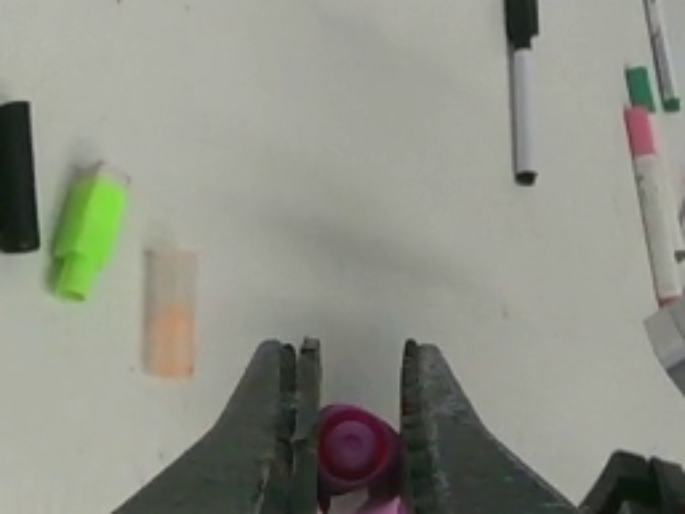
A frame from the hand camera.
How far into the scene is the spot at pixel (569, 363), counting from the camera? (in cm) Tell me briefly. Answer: In this image, the depth of the spot at pixel (569, 363) is roughly 51.2 cm.
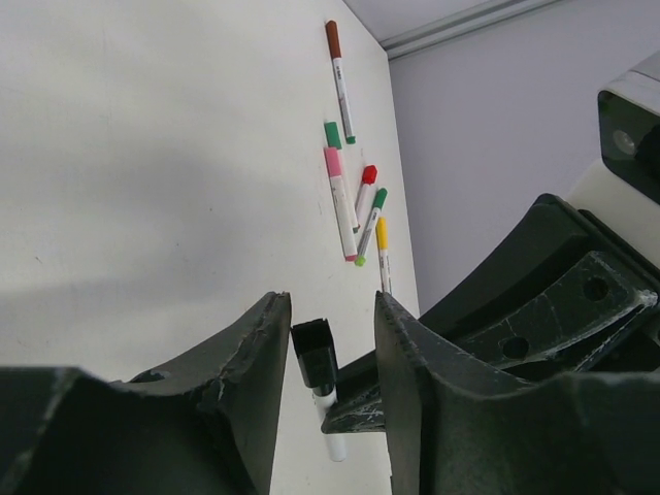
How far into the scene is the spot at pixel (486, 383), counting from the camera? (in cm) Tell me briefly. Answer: In this image, the depth of the spot at pixel (486, 383) is roughly 6.8 cm.
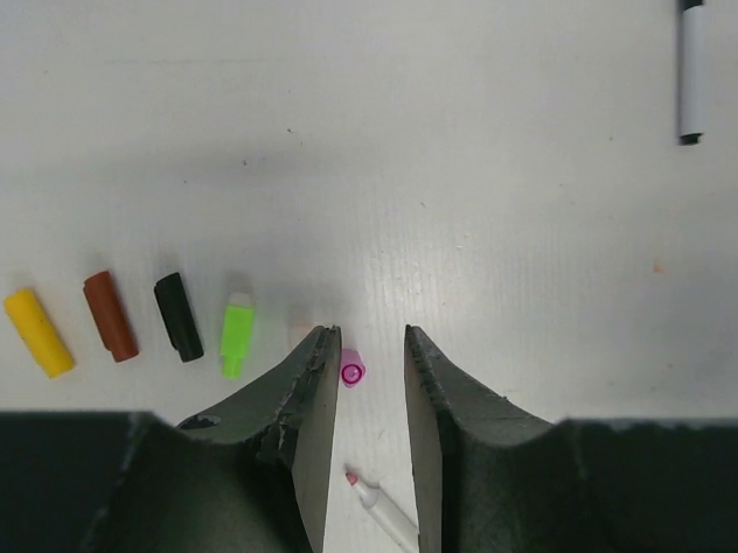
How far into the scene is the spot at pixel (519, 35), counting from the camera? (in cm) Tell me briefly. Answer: In this image, the depth of the spot at pixel (519, 35) is roughly 23.8 cm.
